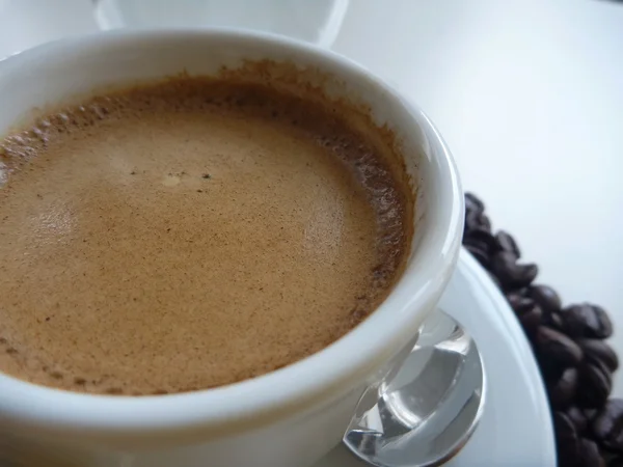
(1) Longest side of the roasted coffee bean at [587, 322] — how long? (Unit: cm) Answer in JSON.
Solution: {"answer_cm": 1.1}
(2) open gripper how much for the roasted coffee bean at [587, 322]? (Unit: cm) Answer in JSON.
Solution: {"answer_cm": 0.7}
